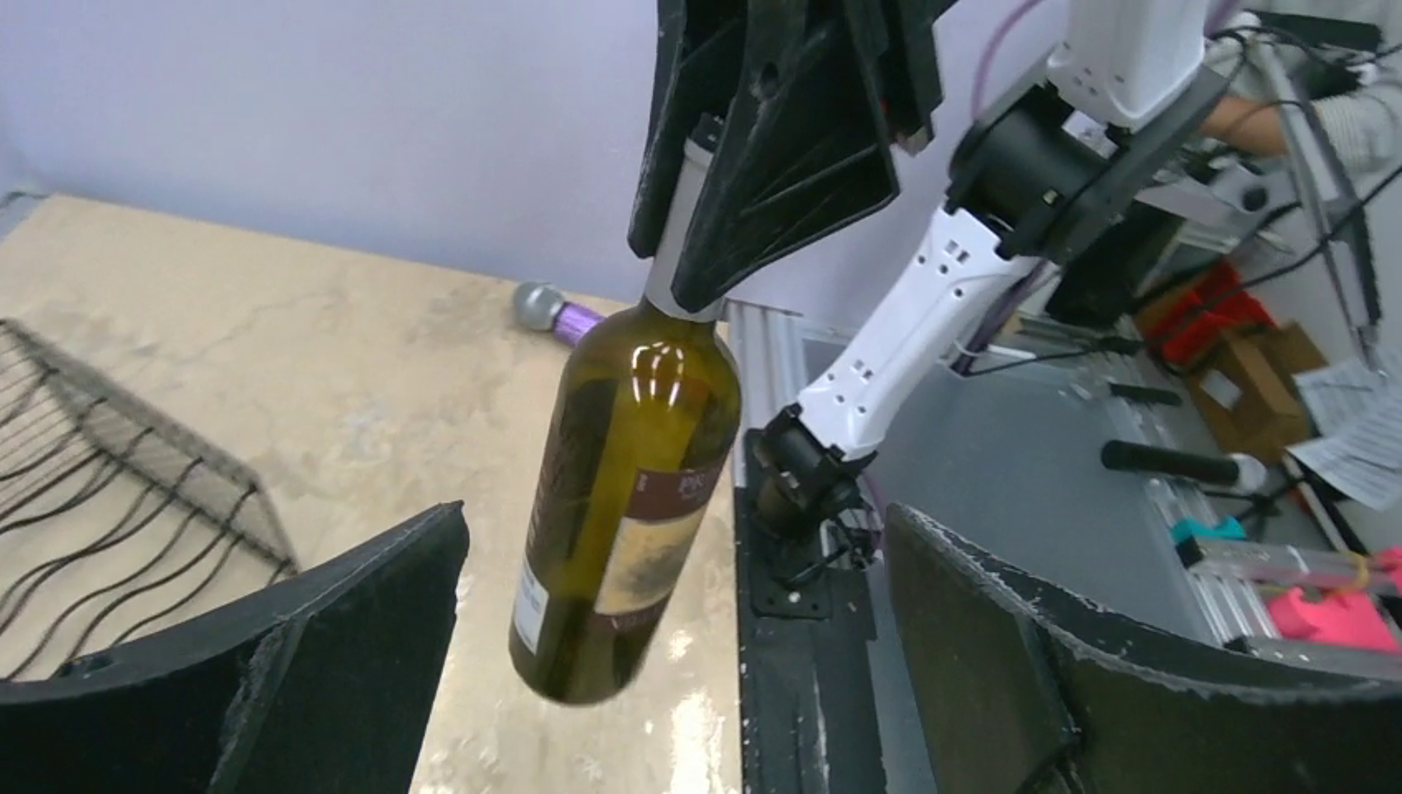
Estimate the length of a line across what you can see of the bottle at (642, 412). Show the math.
Physical span ≈ 7.1 cm
Endpoints: (561, 380), (730, 448)
Span in pixels = √((730 - 561)² + (448 - 380)²) = 182 px
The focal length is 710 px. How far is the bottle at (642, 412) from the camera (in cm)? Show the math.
Distance = focal length · physical span / span in pixels = 710 · 7.1 / 182 = 27.7 cm
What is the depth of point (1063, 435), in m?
0.862
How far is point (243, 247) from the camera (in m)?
0.724
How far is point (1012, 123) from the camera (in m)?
0.422
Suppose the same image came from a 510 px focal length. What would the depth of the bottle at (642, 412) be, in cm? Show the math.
Distance = focal length · physical span / span in pixels = 510 · 7.1 / 182 = 19.9 cm
